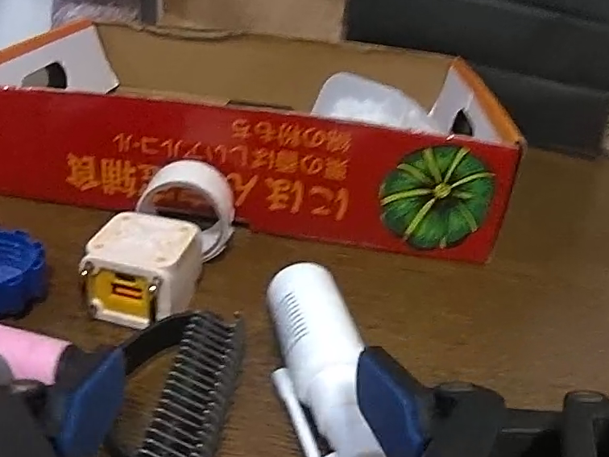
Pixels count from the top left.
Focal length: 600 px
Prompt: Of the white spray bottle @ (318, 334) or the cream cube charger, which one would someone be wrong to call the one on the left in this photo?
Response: the white spray bottle

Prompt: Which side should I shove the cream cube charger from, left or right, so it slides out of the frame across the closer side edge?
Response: right

